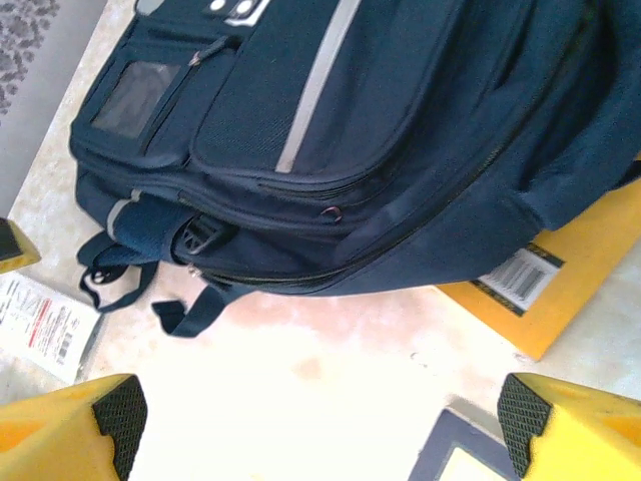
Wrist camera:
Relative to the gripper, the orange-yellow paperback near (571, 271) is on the right.
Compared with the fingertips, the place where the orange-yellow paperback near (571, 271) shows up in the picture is higher.
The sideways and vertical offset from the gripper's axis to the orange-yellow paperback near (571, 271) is 0.13 meters to the right and 0.03 meters down.
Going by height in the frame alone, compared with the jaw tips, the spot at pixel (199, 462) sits lower.
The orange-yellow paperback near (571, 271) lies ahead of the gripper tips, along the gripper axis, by 0.11 meters.
